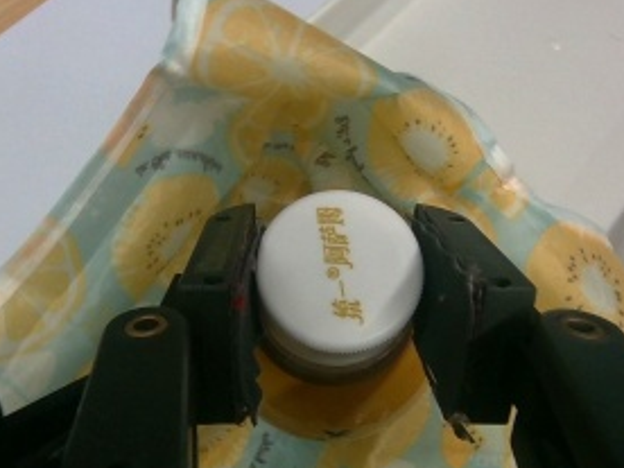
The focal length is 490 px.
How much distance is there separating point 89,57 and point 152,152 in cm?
19.2

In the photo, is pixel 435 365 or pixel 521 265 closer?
pixel 435 365

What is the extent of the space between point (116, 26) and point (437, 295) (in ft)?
0.978

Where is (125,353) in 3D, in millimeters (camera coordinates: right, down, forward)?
(-26, 16, 66)

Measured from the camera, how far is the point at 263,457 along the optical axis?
0.225 meters

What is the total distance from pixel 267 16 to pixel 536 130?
20.8cm

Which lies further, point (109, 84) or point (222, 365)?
point (109, 84)

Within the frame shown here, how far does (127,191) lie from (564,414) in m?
0.129

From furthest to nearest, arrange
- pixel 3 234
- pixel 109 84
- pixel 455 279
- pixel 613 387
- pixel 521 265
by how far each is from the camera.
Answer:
pixel 109 84, pixel 3 234, pixel 521 265, pixel 455 279, pixel 613 387

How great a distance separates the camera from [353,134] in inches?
6.72

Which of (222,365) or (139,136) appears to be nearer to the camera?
(222,365)

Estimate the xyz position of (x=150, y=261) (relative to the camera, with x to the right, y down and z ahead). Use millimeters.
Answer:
(-53, 9, 160)

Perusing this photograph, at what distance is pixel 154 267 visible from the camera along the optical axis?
6.36 inches

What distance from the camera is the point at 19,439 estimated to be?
0.201 ft

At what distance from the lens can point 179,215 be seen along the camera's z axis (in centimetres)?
16.4

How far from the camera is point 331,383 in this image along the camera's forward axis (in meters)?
0.100

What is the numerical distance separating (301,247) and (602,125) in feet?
0.864

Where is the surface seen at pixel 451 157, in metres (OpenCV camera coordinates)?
(0.044, -0.024, 0.157)

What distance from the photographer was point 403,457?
0.538ft

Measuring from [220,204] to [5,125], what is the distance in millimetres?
186

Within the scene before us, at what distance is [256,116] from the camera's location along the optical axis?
0.164 meters

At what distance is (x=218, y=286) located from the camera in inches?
3.07

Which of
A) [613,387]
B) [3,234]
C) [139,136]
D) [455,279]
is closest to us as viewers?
[613,387]
